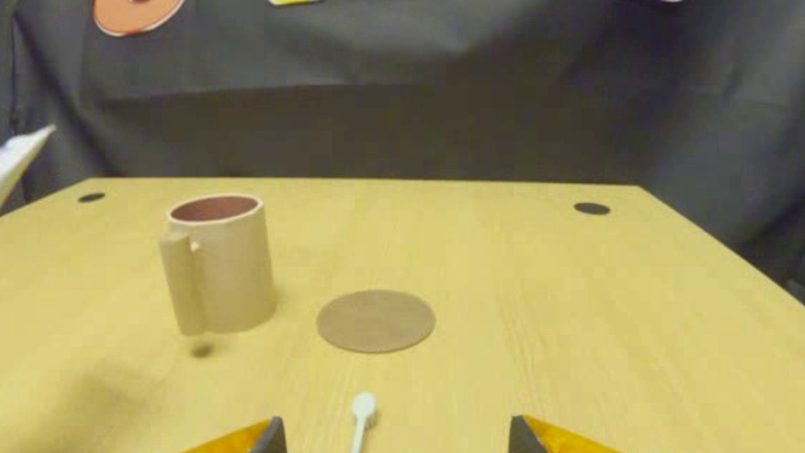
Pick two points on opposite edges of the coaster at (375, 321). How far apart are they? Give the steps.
Actual size ≈ 9.1 cm
Edges: (317, 322), (435, 322)
Size in pixels = 435 - 317 = 118 px
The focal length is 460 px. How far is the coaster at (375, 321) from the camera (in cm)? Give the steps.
Depth = focal length * actual size / size in pixels = 460 * 9.1 / 118 = 35.5 cm
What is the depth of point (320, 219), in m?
0.594
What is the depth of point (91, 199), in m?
0.720
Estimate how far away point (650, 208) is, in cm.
60.7
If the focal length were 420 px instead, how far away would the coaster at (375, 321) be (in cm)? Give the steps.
Depth = focal length * actual size / size in pixels = 420 * 9.1 / 118 = 32.4 cm
